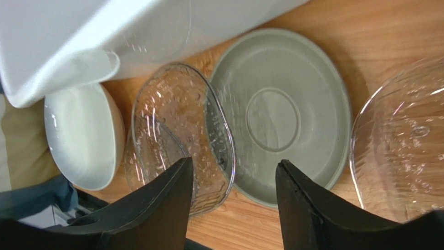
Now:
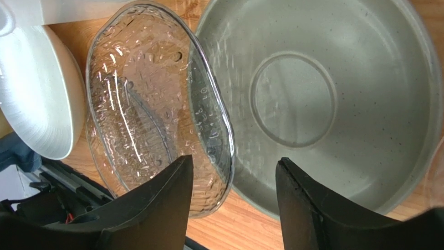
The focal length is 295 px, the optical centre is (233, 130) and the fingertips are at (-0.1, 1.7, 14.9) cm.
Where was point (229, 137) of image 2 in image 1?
[232, 147]
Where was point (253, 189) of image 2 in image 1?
[252, 188]
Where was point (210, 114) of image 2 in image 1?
[220, 134]
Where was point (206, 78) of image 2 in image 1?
[216, 109]
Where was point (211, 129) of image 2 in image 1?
[220, 145]
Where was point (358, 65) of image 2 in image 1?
[307, 93]
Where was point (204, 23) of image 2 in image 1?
[215, 74]
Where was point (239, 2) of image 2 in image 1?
[236, 59]
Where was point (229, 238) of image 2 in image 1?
[236, 239]
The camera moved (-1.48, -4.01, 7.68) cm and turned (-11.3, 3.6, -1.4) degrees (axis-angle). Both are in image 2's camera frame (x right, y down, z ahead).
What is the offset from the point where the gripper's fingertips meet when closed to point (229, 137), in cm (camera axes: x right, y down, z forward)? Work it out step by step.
Match in image 1: (232, 147)
Lens distortion: small
Corrected for the turn = (232, 147) rotated by (11.3, -3.6, 1.4) degrees = (214, 88)
Disparity in y = 88 − 137 = -49 px
Pixels from centre = 88 − 130 = -42 px
Depth = (focal length × move down − pixels from centre × move ahead) / disparity = (295 × (-4.01) − (-42) × 7.68) / (-49) = (-1182.95 − (-322.56)) / (-49) = -860.39 / (-49) = 17.6 cm
Right of the camera = (x − centre x) × depth / focal length = (229 − 233) × 17.6 / 295 = -0.2 cm
Down from the camera = (y − centre y) × depth / focal length = (137 − 130) × 17.6 / 295 = 0.4 cm
From the fingertips = (right, down, depth) − fingertips = (-0.2, 0.4, 17.6) − (-0.1, 1.7, 14.9) = (-0.1, -1.3, 2.7) cm
Is that point where the fingertips would close? no
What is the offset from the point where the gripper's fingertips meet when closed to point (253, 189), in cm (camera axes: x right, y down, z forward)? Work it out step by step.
Match in image 1: (252, 188)
Lens distortion: small
Corrected for the turn = (252, 188) rotated by (11.3, -3.6, 1.4) degrees = (233, 129)
Disparity in y = 129 − 189 = -60 px
Pixels from centre = 129 − 130 = -1 px
Depth = (focal length × move down − pixels from centre × move ahead) / disparity = (295 × (-4.01) − (-1) × 7.68) / (-60) = (-1182.95 − (-7.68)) / (-60) = -1175.27 / (-60) = 19.6 cm
Right of the camera = (x − centre x) × depth / focal length = (253 − 233) × 19.6 / 295 = 1.3 cm
Down from the camera = (y − centre y) × depth / focal length = (189 − 130) × 19.6 / 295 = 3.9 cm
From the fingertips = (right, down, depth) − fingertips = (1.3, 3.9, 19.6) − (-0.1, 1.7, 14.9) = (1.4, 2.2, 4.7) cm
Is that point where the fingertips would close? no
